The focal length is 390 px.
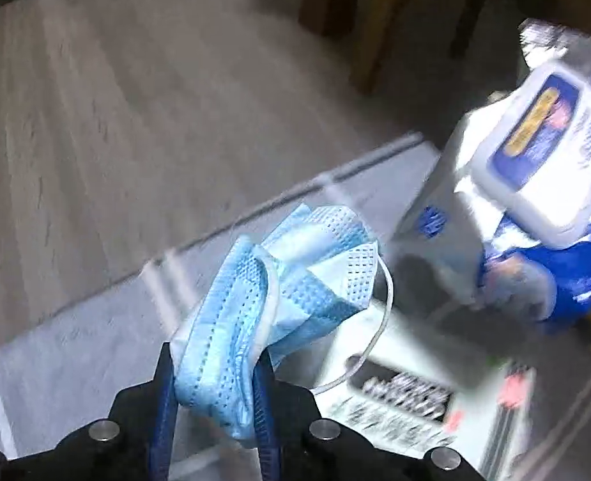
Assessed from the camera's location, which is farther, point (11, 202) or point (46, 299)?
point (11, 202)

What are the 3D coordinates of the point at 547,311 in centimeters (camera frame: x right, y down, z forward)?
(10.0, 2.5, 12.9)

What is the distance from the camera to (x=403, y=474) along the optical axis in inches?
2.76

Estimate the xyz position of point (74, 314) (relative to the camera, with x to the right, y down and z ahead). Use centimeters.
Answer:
(-12.5, 4.2, 19.5)

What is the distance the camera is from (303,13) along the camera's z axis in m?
0.816

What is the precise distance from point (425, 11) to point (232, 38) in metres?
0.657

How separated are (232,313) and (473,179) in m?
0.115

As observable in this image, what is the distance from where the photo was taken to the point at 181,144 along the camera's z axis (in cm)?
58.5

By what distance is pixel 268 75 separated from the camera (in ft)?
2.326

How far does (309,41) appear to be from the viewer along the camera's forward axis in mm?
800

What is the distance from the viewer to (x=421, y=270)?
232mm

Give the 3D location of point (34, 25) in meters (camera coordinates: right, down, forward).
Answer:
(-0.691, -0.631, 0.802)

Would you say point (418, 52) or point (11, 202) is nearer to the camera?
point (11, 202)

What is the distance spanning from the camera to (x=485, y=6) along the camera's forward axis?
1197 mm

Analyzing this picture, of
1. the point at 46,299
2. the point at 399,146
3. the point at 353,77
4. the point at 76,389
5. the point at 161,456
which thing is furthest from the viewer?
the point at 353,77

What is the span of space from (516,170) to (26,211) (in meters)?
0.599

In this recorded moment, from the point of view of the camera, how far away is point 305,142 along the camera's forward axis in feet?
2.031

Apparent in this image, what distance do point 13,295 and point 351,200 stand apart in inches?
17.51

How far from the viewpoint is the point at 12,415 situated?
15.8 cm

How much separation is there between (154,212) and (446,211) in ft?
1.423

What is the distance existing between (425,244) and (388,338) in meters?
0.054

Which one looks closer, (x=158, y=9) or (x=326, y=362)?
(x=326, y=362)

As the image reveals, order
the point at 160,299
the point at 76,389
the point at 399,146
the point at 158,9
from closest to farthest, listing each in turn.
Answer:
the point at 76,389 < the point at 160,299 < the point at 399,146 < the point at 158,9
